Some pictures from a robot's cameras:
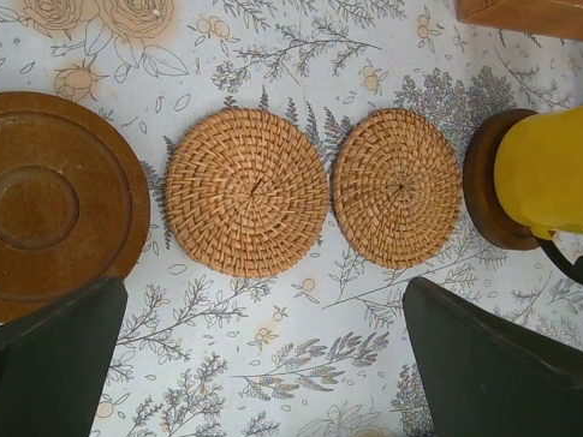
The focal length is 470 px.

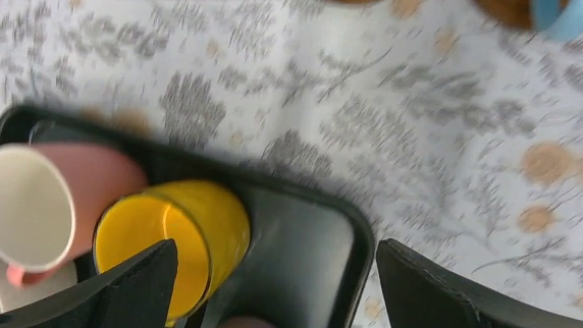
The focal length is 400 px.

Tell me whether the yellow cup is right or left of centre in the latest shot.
left
